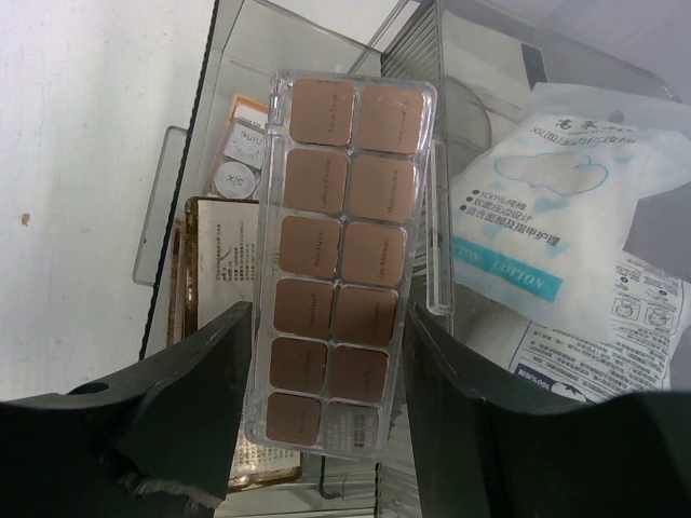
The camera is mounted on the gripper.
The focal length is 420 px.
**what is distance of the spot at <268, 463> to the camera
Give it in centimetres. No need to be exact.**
18 centimetres.

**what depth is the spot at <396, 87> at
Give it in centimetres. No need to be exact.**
12 centimetres.

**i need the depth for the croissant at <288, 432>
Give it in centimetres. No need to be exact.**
Can't see any croissant.

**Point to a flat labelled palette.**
<221, 270>

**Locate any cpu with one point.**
No cpu visible.

